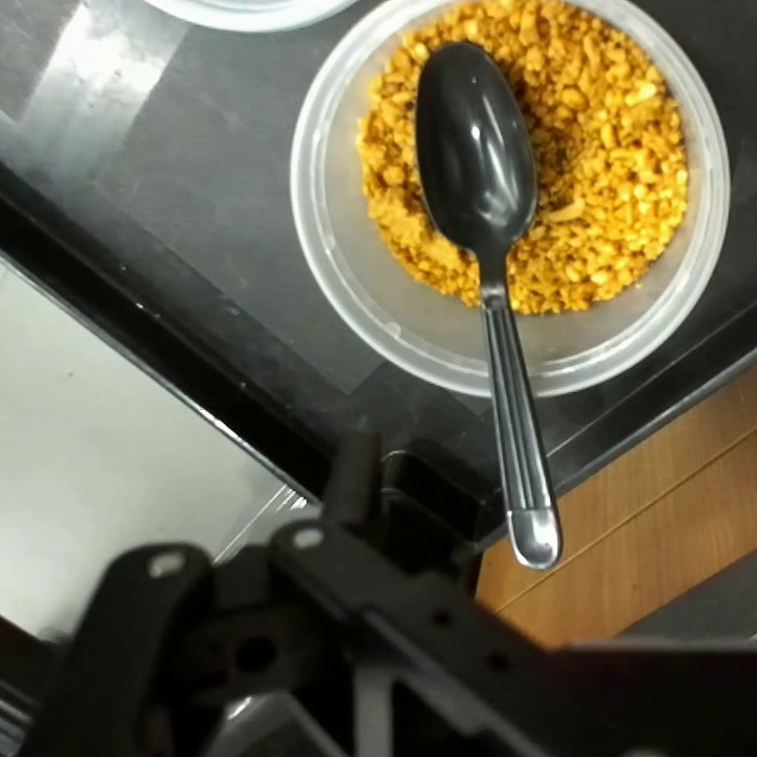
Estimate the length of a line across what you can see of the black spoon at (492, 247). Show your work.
True size ≈ 15.2 cm
Opposite edges: (450, 45), (558, 560)
Size in the image = sqrt((558 - 450)^2 + (560 - 45)^2) = 526 px
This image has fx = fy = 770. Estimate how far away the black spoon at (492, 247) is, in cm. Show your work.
Distance = focal length * true size / size in the image = 770 * 15.2 / 526 = 22.3 cm
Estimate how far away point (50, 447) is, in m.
1.534
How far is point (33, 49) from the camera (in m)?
0.258
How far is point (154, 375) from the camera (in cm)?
28.9
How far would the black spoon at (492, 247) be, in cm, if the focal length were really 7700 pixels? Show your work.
Distance = focal length * true size / size in the image = 7700 * 15.2 / 526 = 222.5 cm
